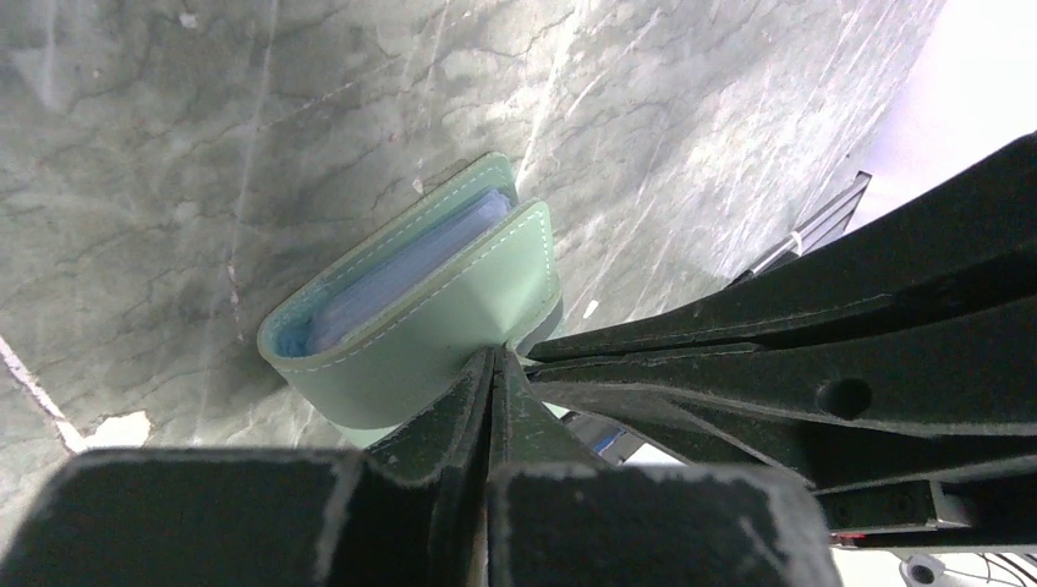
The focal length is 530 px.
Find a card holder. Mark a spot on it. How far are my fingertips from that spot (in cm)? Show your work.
Where the fingertips would meet: at (495, 359), depth ~ 14.9 cm
Card holder: at (484, 302), depth ~ 13.2 cm
Forward = object depth - fingertip depth = 13.2 - 14.9 = -1.7 cm
Right of the fingertips ~ -0.2 cm
Down from the fingertips ~ -1.6 cm
Total distance = sqrt(forward**2 + right**2 + down**2) = sqrt((-1.7)**2 + (-0.2)**2 + (-1.6)**2) = 2.3 cm
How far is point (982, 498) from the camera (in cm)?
11.1
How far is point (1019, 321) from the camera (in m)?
0.09
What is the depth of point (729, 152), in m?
0.26
